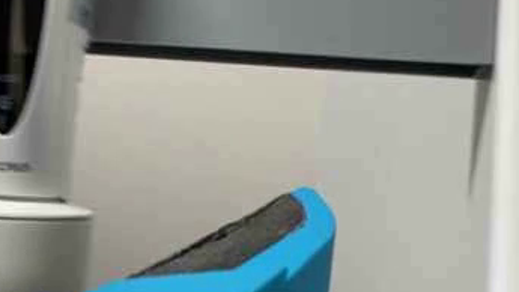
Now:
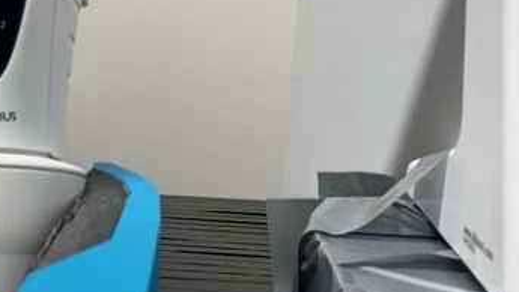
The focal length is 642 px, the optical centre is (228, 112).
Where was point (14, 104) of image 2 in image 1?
moved
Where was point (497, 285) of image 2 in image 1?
out of view
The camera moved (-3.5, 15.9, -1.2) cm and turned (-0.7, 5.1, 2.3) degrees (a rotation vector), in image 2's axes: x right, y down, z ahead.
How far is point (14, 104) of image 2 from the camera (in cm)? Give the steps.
In image 1: it moved, so can't triangulate
Depth ~ 12.0 cm
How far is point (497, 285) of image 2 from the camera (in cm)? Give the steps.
In image 1: out of view, so can't triangulate
Depth ~ 18.3 cm
